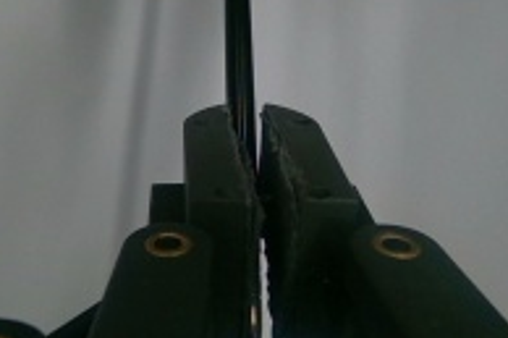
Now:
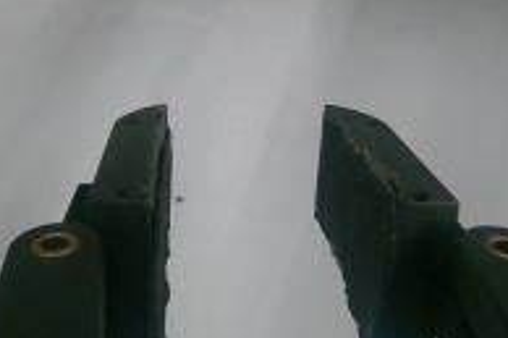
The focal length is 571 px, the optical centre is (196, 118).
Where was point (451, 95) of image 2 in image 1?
[434, 2]
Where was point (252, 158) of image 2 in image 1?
hidden
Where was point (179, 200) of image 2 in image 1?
hidden
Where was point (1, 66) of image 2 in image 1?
out of view
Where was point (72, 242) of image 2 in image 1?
on the gripper
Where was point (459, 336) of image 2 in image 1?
on the gripper
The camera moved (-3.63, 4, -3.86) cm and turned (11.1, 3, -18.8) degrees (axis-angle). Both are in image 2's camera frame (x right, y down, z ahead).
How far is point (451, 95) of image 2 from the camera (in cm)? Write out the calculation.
In image 1: (434, 2)
Lens distortion: small
Corrected for the turn = (434, 2) rotated by (-11.1, -3, 18.8) degrees = (405, 189)
Parallax in y = 189 - 95 = 94 px
Pixels from centre = 189 - 118 = 71 px
Depth = (focal length * move down - pixels from centre * move ahead) / parallax = (571 * 4 - 71 * (-3.86)) / 94 = (2284 - (-274.06)) / 94 = 2558.06 / 94 = 27.2 cm
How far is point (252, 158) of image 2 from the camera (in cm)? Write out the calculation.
In image 1: hidden, so can't triangulate
Depth ~ 24.4 cm
